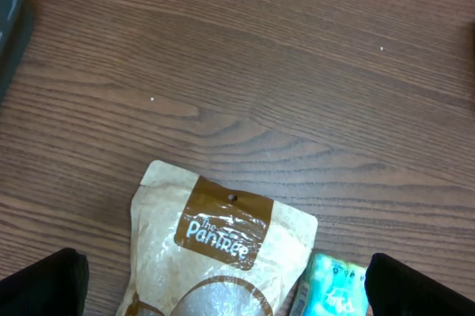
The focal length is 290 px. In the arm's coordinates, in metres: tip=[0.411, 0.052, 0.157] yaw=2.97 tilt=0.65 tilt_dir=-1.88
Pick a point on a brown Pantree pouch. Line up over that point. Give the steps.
Brown Pantree pouch: at (222, 241)
Going straight down, the gripper lands at: (205, 237)
Error right in the picture ≈ 0.014 m
Error up in the picture ≈ -0.003 m
Picture right, in the arm's axes = (cos(yaw), sin(yaw)) = (cos(2.97), sin(2.97)) = (-0.985, 0.171)
Picture up, in the arm's axes = (-sin(yaw), cos(yaw)) = (-0.171, -0.985)
Move = error right × picture right + error up × picture up = 0.014 × (-0.985, 0.171) + (-0.003) × (-0.171, -0.985) = (-0.013, 0.005) m
Goal = tip + move = (0.411, 0.052) + (-0.013, 0.005) = (0.398, 0.057) m
Length of the move = √((-0.013)² + 0.005²) = 0.014 m
Lined up before the move (within 0.02 m)? 0.014 < 0.02, so yes
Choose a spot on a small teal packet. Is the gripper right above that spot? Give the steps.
Small teal packet: at (330, 302)
Going straight down, the gripper lands at: (205, 237)
Error right in the picture ≈ 0.099 m
Error up in the picture ≈ -0.050 m
Picture right, in the arm's axes = (cos(yaw), sin(yaw)) = (cos(2.97), sin(2.97)) = (-0.985, 0.171)
Picture up, in the arm's axes = (-sin(yaw), cos(yaw)) = (-0.171, -0.985)
Move = error right × picture right + error up × picture up = 0.099 × (-0.985, 0.171) + (-0.050) × (-0.171, -0.985) = (-0.089, 0.066) m
Goal = tip + move = (0.411, 0.052) + (-0.089, 0.066) = (0.322, 0.118) m
Length of the move = √((-0.089)² + 0.066²) = 0.111 m
Lined up (within 0.02 m)? 0.111 ≥ 0.02, so no
